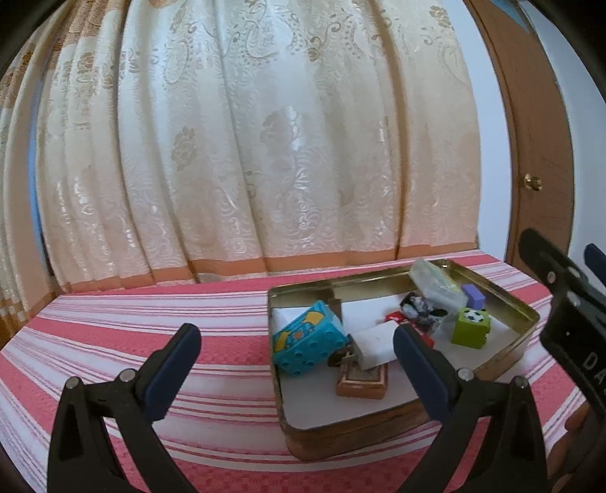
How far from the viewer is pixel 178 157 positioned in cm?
37.1

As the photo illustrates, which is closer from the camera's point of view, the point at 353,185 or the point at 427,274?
the point at 427,274

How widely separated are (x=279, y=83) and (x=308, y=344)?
39.4cm

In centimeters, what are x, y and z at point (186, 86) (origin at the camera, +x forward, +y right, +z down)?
(29.8, -19.9, -31.3)

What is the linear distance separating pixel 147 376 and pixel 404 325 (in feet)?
0.36

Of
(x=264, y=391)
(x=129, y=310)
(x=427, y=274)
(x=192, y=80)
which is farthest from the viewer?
(x=129, y=310)

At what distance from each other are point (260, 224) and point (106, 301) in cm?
38.5

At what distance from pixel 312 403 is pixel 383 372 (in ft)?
0.22

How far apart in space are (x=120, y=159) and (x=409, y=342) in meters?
0.51

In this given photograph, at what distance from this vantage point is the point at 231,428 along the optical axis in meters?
0.15

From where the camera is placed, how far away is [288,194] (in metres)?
0.40

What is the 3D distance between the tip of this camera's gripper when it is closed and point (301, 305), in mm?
173

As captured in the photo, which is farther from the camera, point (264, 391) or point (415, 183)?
point (415, 183)

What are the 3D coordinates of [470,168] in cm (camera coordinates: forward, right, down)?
(37.7, 38.8, -20.3)

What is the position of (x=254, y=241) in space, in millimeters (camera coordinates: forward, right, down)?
(420, -76, -32)

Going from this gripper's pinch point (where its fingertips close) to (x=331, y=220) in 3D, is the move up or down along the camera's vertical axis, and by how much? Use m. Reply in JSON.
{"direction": "up", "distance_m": 0.106}

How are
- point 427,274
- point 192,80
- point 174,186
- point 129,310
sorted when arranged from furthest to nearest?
point 174,186 → point 129,310 → point 192,80 → point 427,274

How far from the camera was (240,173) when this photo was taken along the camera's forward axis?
1.225ft

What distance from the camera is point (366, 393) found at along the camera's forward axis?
165 mm

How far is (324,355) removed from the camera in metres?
0.19

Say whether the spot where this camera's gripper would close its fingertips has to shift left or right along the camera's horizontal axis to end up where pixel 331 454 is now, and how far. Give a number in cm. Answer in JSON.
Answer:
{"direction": "right", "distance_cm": 2.6}

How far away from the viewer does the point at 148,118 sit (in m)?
0.32

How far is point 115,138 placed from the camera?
29.9cm

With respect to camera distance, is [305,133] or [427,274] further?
[305,133]

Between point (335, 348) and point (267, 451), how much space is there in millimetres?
109

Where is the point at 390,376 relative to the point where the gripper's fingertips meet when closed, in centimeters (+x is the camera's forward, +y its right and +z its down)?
(5.6, 9.0, 7.6)

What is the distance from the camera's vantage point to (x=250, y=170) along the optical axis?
0.39m
